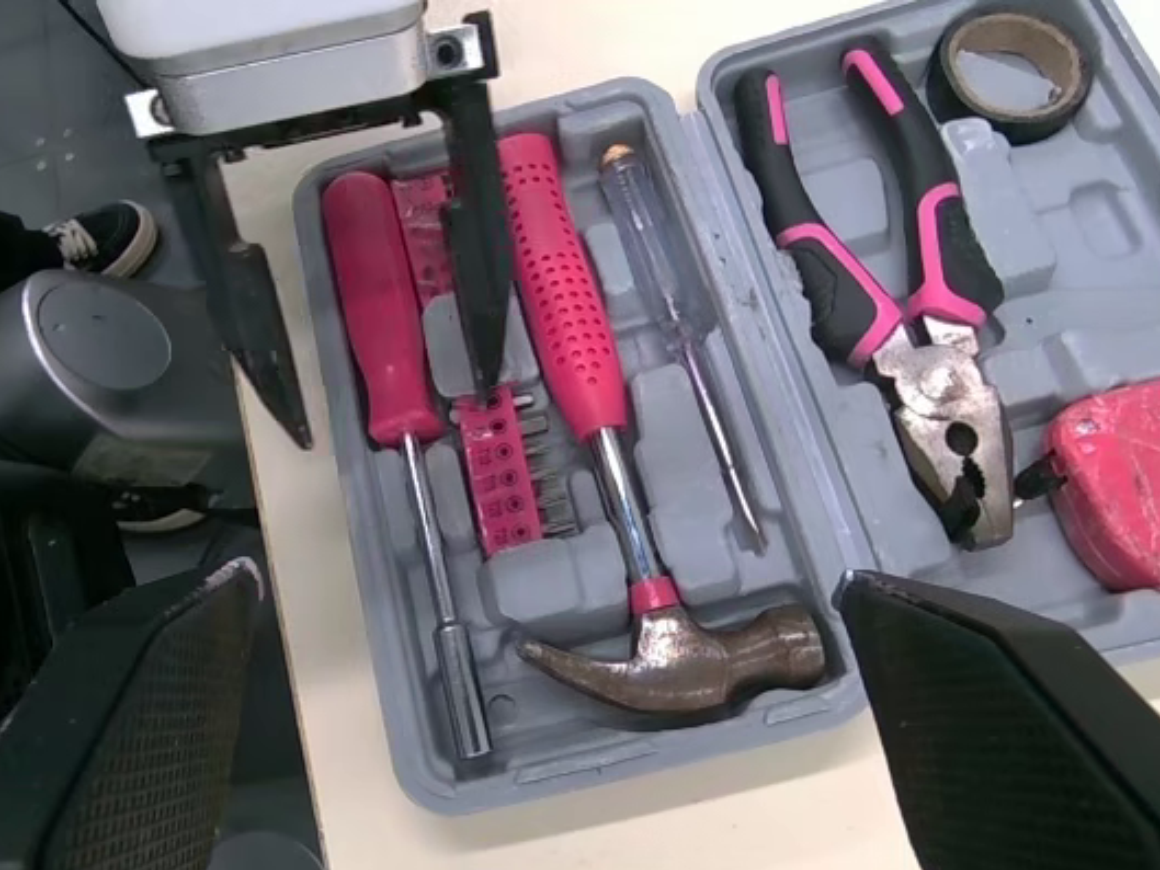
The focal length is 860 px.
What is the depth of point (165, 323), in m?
0.38
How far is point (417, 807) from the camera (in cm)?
22.2
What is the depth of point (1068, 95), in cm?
23.8
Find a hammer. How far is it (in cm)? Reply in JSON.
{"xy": [685, 669], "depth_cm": 20.4}
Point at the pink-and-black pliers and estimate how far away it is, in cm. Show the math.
Position in the image: (917, 351)
Edge pixels: (812, 332), (988, 262)
Size in pixels = sqrt((988 - 812)^2 + (332 - 262)^2) = 189 px
True size ≈ 4.8 cm
Distance from the camera = focal length * true size / size in pixels = 860 * 4.8 / 189 = 21.8 cm
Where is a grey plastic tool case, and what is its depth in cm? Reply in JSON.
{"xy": [1079, 213], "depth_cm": 23.6}
